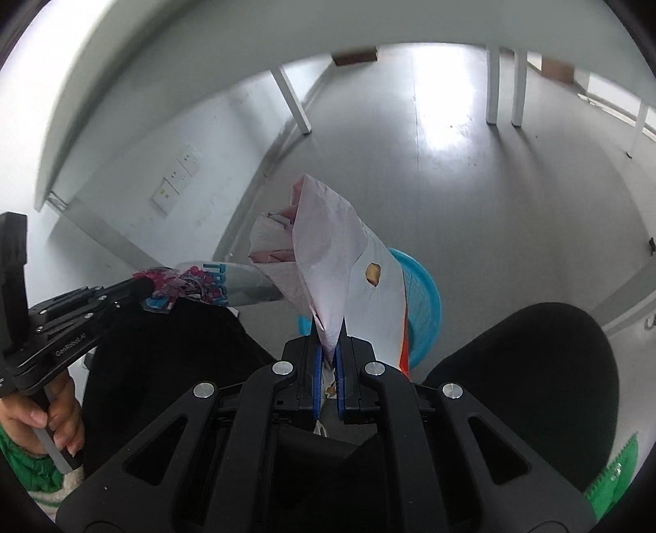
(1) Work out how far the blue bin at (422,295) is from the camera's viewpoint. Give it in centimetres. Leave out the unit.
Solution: 45.4
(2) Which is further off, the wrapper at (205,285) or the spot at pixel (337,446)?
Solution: spot at pixel (337,446)
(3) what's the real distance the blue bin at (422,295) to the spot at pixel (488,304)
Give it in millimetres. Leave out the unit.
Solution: 311
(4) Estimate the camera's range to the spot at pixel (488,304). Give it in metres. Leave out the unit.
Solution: 0.595
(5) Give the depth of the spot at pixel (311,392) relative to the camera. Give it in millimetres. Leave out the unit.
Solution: 73
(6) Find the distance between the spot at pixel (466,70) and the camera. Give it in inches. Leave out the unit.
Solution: 52.1
